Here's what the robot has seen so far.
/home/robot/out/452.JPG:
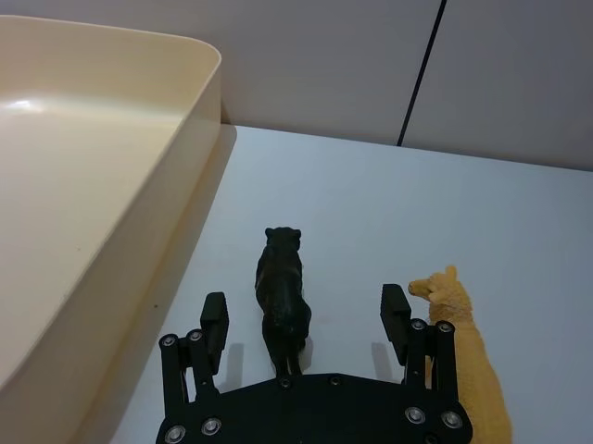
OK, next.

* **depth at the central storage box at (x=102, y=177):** 305 mm
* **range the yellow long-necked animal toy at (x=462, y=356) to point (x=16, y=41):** 436 mm
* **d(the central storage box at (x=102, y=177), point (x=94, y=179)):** 6 mm
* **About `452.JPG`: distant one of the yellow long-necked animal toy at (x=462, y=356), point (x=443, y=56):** point (x=443, y=56)
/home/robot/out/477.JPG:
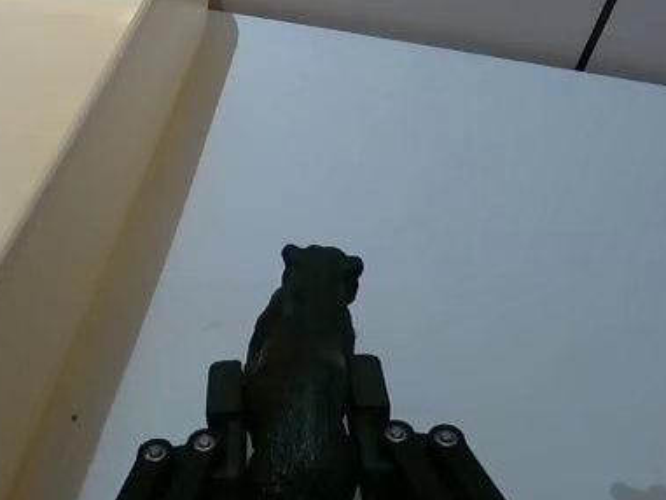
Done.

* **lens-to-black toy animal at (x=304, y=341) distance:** 163 mm
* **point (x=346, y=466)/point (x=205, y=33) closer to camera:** point (x=346, y=466)
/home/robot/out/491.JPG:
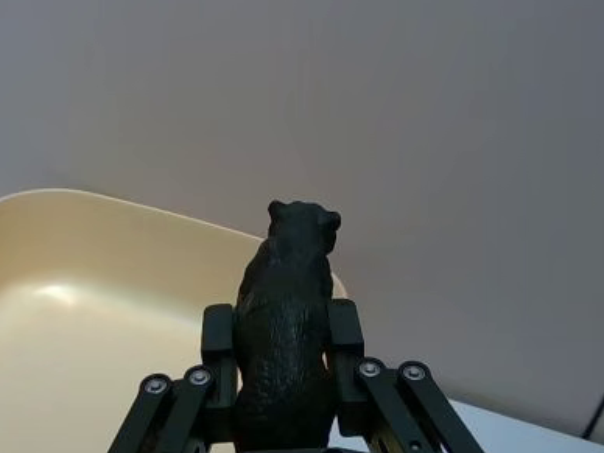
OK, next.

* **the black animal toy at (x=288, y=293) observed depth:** 162 mm
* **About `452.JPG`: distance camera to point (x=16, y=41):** 333 mm
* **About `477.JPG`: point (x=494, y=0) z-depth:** 324 mm
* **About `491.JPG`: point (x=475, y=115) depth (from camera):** 334 mm
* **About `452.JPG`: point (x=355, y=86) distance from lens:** 345 mm
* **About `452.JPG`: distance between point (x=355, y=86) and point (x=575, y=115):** 208 mm
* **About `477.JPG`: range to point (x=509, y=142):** 297 mm
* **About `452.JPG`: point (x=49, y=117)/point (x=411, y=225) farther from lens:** point (x=49, y=117)
